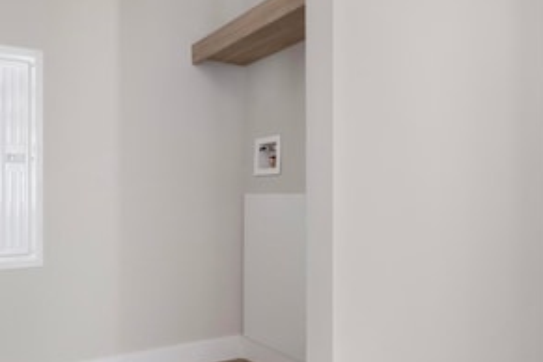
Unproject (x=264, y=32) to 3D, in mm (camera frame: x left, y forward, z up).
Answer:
(38, 2364, 693)

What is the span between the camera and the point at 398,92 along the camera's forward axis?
125 cm

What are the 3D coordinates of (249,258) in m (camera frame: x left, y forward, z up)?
(0.14, 2.93, -0.46)

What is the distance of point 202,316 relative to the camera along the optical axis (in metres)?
2.85

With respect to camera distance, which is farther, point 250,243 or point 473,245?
point 250,243

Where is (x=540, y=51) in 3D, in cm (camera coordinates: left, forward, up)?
(-86, 162, 41)

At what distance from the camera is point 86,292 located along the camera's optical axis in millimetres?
2492

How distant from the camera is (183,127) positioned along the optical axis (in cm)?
284

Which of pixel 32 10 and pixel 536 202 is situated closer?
pixel 536 202

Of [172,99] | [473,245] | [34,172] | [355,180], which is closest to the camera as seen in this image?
[355,180]

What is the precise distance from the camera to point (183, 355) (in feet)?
9.06

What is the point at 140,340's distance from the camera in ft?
8.65

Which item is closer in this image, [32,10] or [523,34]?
[523,34]

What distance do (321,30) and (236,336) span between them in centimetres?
222

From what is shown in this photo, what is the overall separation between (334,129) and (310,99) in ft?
0.39

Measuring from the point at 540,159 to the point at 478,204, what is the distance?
0.36 m

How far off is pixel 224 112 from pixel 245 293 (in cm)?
109

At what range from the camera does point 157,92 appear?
2.75m

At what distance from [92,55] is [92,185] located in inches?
26.1

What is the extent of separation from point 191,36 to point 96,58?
0.59 meters

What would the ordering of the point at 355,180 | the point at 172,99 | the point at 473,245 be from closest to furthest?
the point at 355,180 → the point at 473,245 → the point at 172,99

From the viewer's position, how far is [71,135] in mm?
2479

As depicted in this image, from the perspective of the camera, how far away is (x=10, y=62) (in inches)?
91.5
